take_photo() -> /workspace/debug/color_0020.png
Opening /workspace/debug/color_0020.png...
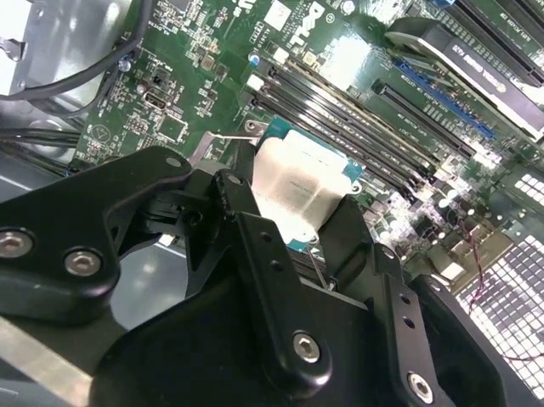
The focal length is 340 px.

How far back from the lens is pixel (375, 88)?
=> approximately 22.5 cm
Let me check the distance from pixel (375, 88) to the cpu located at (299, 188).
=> approximately 12.3 cm
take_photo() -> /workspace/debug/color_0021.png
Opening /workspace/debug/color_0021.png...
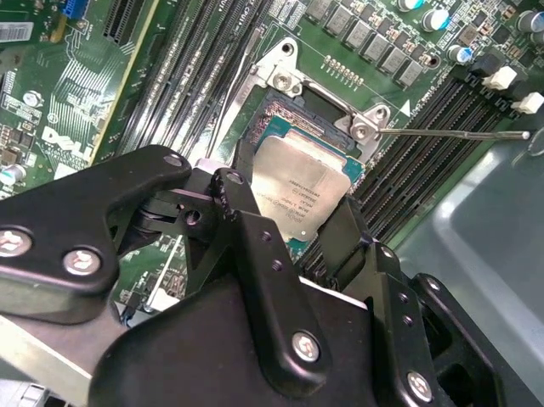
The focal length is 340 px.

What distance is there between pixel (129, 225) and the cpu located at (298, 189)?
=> approximately 7.1 cm
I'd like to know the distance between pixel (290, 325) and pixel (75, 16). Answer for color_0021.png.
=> approximately 15.6 cm
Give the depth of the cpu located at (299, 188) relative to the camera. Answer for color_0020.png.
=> approximately 14.4 cm
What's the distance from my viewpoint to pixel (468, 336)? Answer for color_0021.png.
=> approximately 9.5 cm
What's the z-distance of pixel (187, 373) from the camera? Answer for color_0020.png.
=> approximately 5.6 cm
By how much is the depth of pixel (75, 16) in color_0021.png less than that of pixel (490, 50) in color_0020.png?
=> 7.2 cm
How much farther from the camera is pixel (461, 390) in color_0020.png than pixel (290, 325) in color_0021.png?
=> 2.6 cm
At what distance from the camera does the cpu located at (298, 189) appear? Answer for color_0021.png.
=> approximately 14.3 cm
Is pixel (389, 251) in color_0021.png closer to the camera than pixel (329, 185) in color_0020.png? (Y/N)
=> Y
